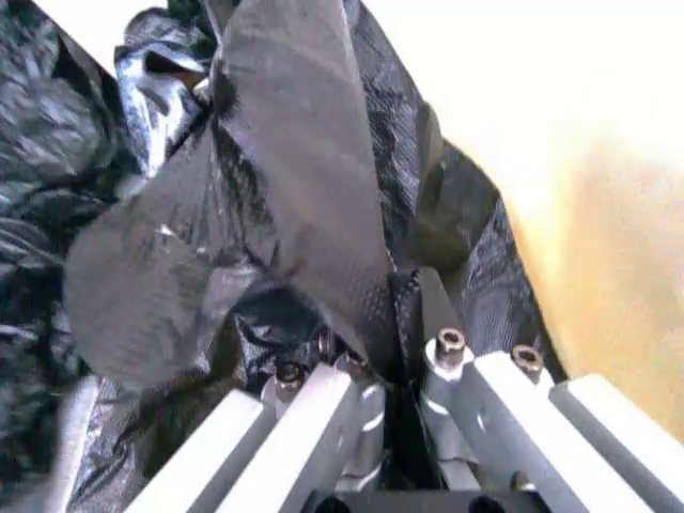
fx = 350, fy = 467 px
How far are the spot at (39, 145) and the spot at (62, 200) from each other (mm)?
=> 75
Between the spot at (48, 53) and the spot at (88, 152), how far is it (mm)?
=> 129
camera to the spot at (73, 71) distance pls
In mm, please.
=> 598
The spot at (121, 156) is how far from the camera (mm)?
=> 666
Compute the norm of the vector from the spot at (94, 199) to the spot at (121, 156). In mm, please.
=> 78
